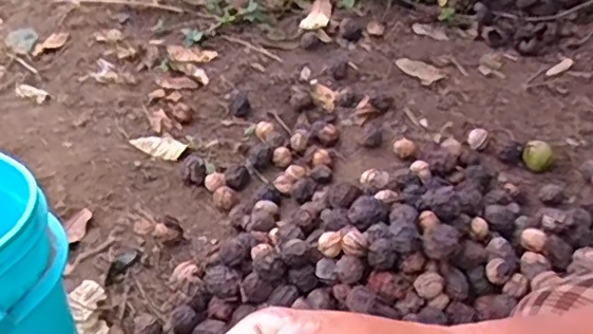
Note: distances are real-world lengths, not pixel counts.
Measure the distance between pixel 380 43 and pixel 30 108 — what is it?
76.3 centimetres

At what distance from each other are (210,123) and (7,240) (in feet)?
2.316

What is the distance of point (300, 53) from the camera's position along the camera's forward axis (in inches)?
56.38

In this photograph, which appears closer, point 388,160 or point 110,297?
point 110,297

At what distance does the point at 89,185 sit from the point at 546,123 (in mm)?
887

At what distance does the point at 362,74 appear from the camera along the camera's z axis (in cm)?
136.5

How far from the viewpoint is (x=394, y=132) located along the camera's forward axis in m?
1.190

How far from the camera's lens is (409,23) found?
5.062 feet

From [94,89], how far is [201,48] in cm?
25.7

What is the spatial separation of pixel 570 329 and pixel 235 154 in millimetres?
918

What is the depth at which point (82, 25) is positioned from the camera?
1.469m

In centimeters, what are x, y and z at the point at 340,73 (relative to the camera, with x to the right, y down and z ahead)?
(9.3, -19.8, 133.5)

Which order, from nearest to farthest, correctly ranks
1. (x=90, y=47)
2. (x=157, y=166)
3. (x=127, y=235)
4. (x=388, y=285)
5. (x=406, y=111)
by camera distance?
(x=388, y=285) < (x=127, y=235) < (x=157, y=166) < (x=406, y=111) < (x=90, y=47)

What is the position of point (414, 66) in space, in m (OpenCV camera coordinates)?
(0.260, -0.223, 1.394)

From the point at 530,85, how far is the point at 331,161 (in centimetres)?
55.0

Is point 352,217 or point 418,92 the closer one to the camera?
point 352,217

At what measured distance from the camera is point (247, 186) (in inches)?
43.03

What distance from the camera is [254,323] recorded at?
252 mm

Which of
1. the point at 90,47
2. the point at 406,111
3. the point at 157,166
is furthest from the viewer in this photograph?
the point at 90,47

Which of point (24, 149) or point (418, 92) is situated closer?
point (24, 149)

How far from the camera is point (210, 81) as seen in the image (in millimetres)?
1325

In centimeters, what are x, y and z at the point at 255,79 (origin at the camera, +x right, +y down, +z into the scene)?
(-8.6, -18.5, 134.2)

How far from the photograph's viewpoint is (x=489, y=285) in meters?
0.833
